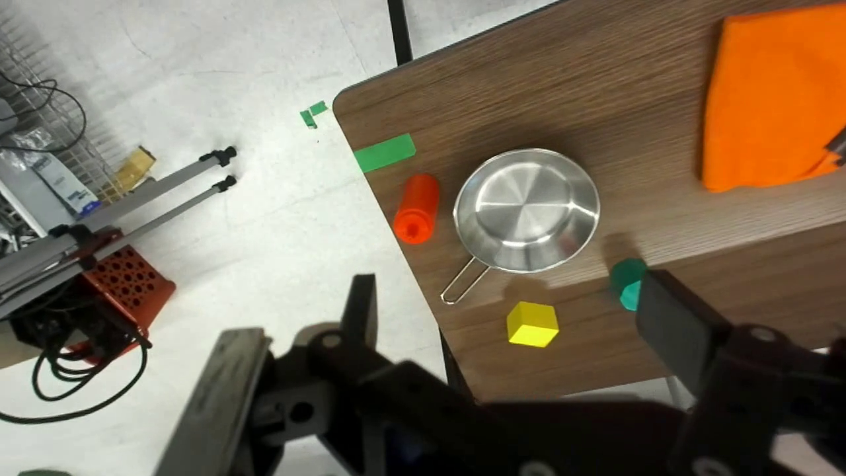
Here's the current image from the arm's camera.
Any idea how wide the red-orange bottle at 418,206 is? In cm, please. 3.3 cm
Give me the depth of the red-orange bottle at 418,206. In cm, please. 41.0 cm
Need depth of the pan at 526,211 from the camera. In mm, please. 490 mm
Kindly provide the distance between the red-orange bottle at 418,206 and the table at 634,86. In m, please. 0.215 m
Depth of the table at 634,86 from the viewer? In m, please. 0.420 m
